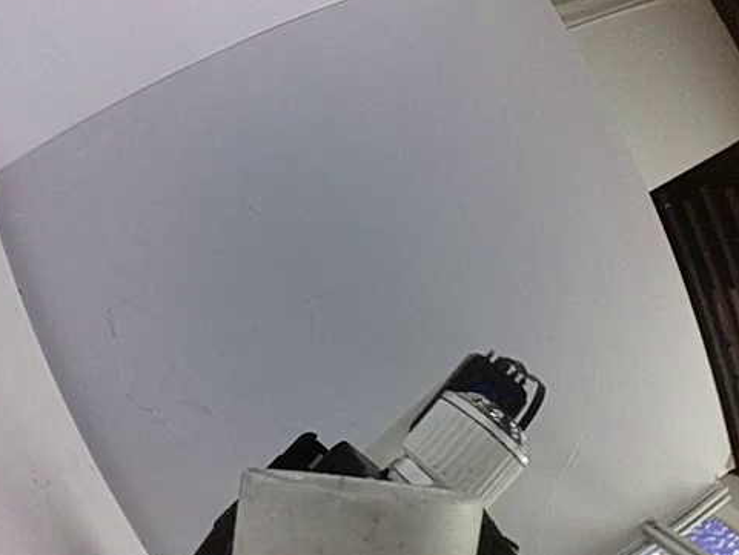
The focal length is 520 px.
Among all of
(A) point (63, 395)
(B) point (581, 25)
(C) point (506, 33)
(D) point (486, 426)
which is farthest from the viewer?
(B) point (581, 25)

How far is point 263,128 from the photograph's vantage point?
28.29 inches

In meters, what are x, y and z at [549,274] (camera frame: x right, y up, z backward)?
(0.272, 0.004, -0.761)

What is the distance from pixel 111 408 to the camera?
69.5cm

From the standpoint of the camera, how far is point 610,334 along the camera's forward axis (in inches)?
30.46

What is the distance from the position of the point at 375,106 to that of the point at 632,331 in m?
0.539

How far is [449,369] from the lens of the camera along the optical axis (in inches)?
29.44

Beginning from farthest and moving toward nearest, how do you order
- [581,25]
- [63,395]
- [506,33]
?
[581,25] > [506,33] > [63,395]

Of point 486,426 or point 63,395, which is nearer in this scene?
point 486,426

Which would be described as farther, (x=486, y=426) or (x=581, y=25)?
(x=581, y=25)

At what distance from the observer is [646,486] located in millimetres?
787

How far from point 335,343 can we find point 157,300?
0.861 feet

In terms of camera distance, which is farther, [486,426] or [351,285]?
[351,285]

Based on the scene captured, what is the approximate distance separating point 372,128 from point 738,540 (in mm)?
2867

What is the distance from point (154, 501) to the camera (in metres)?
0.703

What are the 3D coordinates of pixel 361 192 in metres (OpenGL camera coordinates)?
(-0.011, 0.119, -0.733)

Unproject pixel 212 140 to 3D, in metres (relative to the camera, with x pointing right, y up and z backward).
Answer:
(-0.225, 0.196, -0.711)

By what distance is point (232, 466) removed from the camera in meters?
0.717

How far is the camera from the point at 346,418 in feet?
2.408

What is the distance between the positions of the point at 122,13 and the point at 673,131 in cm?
147.4

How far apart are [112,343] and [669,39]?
1.707 m

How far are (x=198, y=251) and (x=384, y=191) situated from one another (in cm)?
27.7

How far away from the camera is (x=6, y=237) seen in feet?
2.157
